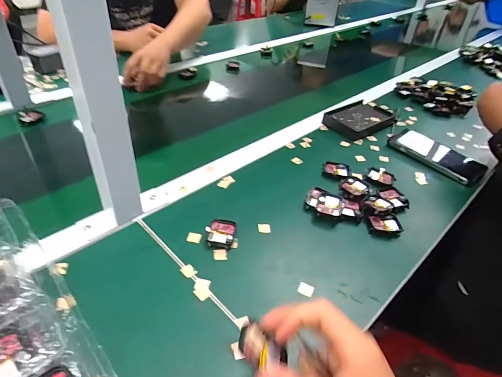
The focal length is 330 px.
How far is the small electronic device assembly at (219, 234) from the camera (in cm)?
44.6
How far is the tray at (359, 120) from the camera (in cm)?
71.7
